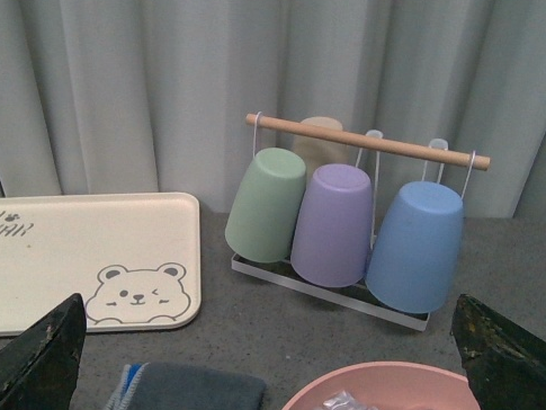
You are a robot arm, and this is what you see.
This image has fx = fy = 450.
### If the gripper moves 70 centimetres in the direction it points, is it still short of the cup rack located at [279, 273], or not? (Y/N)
N

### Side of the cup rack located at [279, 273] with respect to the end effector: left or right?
Should be right.

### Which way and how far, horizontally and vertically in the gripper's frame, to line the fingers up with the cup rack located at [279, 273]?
Move 5.6 centimetres to the right and 25.9 centimetres down.

